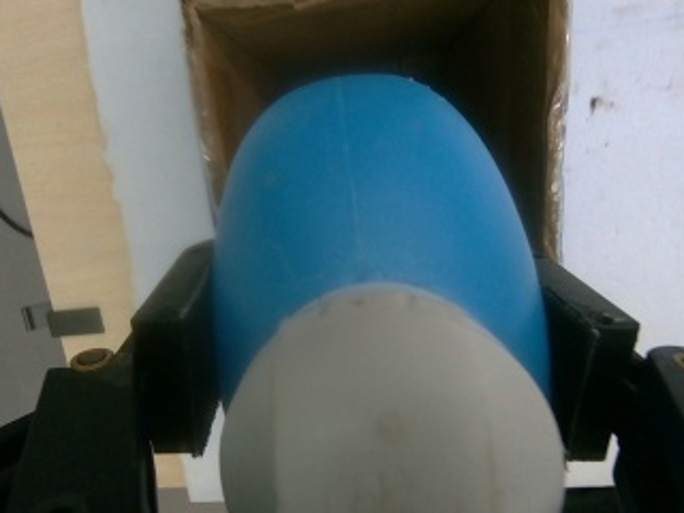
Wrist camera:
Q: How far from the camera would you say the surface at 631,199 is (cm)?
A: 29 cm.
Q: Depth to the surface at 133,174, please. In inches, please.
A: 12 in.
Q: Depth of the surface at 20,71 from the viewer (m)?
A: 0.30 m.
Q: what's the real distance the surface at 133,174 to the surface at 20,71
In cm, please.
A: 11 cm.
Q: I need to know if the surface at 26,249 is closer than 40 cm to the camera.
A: No.
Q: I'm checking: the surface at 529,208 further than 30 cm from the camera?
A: No.
